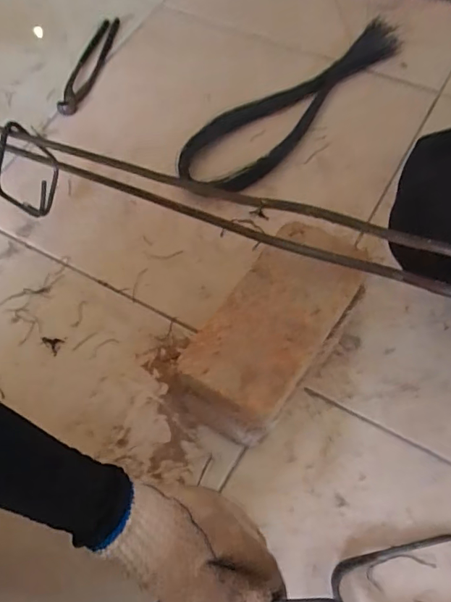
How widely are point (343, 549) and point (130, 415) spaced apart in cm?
25.8

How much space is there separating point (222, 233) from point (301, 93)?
27.5 cm

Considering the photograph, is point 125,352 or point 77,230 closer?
point 125,352

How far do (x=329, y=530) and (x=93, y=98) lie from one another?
0.69 metres

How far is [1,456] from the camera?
0.34 metres

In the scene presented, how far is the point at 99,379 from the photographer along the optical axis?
1.815 feet

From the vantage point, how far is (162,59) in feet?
2.60

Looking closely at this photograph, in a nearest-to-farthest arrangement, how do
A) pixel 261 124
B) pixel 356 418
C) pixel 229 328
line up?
1. pixel 229 328
2. pixel 356 418
3. pixel 261 124

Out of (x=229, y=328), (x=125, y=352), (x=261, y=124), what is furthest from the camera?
(x=261, y=124)

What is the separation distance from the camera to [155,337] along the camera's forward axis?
22.65 inches

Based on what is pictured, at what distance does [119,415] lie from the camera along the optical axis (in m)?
0.53

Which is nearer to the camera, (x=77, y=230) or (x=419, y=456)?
(x=419, y=456)

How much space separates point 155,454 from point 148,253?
0.26 metres

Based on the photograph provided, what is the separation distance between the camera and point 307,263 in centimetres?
49.2

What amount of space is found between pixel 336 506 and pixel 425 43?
728 mm

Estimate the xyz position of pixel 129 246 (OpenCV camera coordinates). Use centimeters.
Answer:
(-12.5, -7.0, 63.1)

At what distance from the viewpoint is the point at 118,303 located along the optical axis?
601mm

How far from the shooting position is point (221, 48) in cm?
77.4

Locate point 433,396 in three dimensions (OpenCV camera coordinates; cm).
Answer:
(22.8, 10.5, 52.4)

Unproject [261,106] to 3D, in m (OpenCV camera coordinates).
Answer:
(0.054, -0.287, 0.733)

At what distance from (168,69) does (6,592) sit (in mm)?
738

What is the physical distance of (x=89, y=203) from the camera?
2.218ft

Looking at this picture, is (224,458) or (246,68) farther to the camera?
(246,68)
